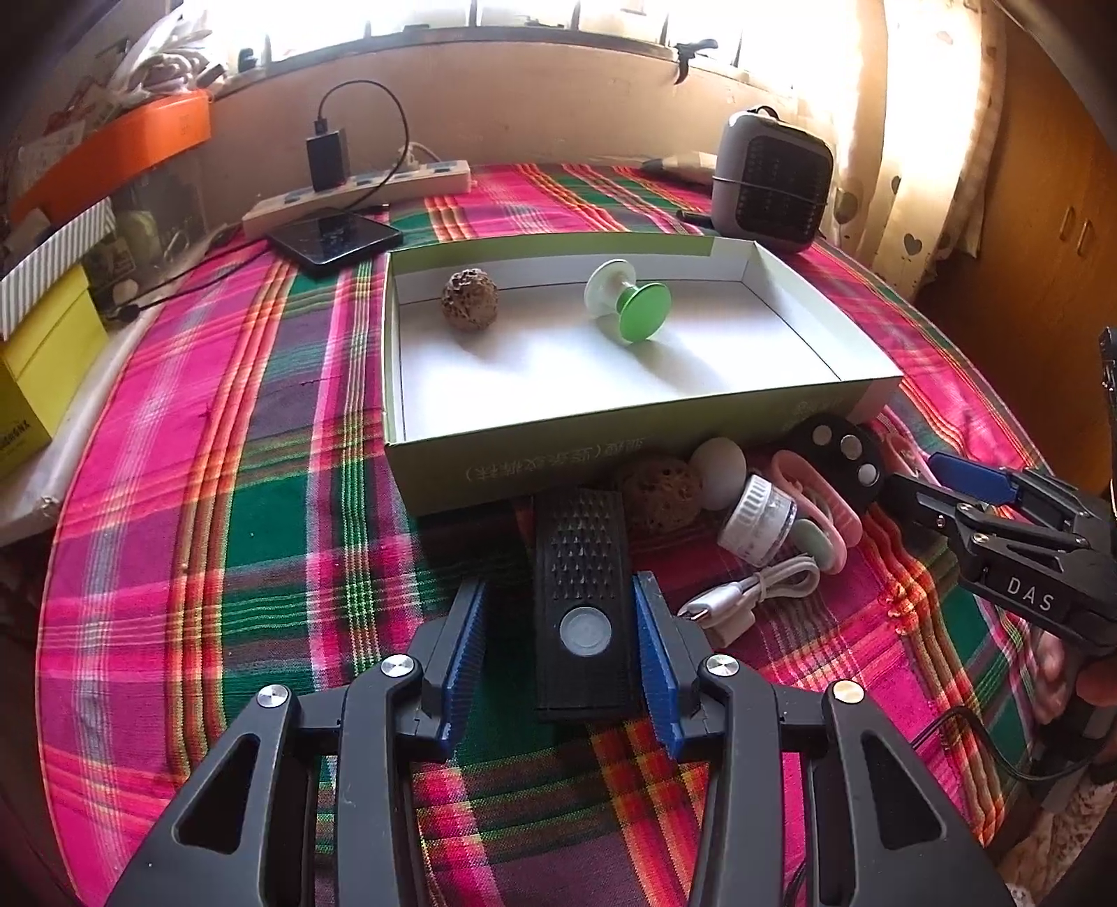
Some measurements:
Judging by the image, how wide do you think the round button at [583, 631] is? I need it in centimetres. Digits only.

1.4

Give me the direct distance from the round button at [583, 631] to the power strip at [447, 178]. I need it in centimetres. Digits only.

43.8

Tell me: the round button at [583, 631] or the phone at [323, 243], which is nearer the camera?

round button

